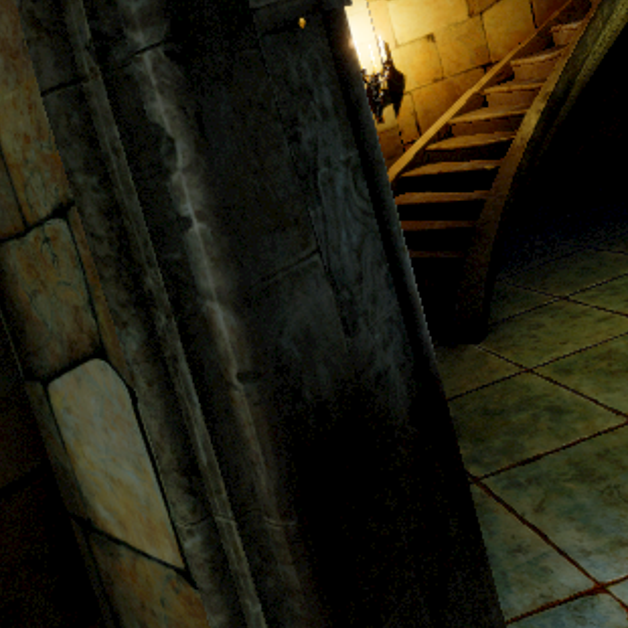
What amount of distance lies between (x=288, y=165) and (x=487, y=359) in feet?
17.1

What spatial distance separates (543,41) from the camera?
8736 millimetres

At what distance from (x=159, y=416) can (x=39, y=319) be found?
60 centimetres

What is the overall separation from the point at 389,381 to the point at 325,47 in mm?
710

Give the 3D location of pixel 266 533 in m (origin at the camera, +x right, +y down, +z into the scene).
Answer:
(-0.10, 0.41, 1.20)

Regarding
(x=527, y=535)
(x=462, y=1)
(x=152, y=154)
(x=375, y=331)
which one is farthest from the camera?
(x=462, y=1)

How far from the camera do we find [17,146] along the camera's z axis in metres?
1.32

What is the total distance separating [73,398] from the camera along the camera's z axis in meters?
1.55

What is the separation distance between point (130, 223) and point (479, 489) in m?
3.80

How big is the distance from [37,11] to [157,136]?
0.91 ft

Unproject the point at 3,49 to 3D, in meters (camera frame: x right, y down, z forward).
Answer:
(-0.63, -0.54, 1.23)

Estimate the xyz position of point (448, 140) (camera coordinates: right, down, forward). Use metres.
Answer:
(1.60, -2.19, 8.73)

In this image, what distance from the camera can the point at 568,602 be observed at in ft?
11.2

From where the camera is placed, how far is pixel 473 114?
8.57 m

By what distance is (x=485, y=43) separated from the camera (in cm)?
914

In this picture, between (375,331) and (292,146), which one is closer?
(292,146)

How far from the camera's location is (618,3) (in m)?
6.54

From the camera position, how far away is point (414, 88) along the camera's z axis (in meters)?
9.11

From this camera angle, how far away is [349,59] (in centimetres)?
137

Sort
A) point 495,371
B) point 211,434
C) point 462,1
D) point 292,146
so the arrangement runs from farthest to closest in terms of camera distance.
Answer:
point 462,1, point 495,371, point 292,146, point 211,434

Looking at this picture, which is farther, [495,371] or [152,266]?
[495,371]

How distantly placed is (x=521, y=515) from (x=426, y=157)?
19.2ft

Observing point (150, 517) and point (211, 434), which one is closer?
point (211, 434)
